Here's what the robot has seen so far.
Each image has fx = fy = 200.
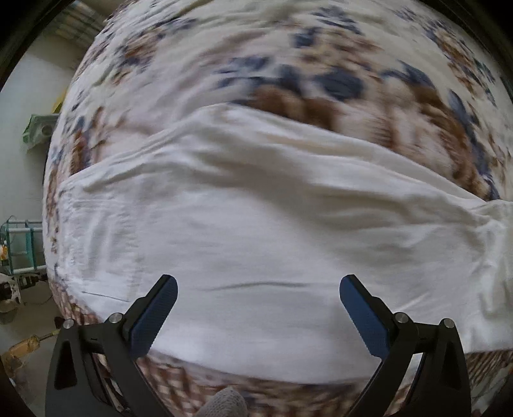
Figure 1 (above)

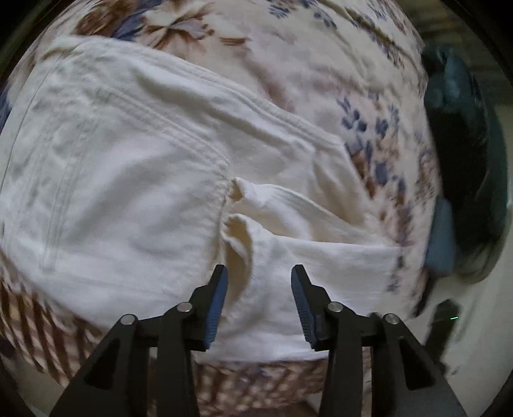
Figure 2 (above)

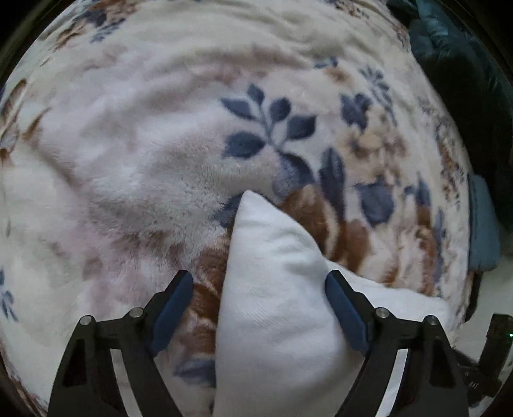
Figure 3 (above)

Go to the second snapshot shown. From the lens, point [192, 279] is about 6 in away.
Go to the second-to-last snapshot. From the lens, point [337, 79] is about 9 in away.
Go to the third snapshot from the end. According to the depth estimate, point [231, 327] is 6 in from the camera.
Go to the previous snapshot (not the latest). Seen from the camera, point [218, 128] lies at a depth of 6 in.
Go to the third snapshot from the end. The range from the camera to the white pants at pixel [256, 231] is 6 in.
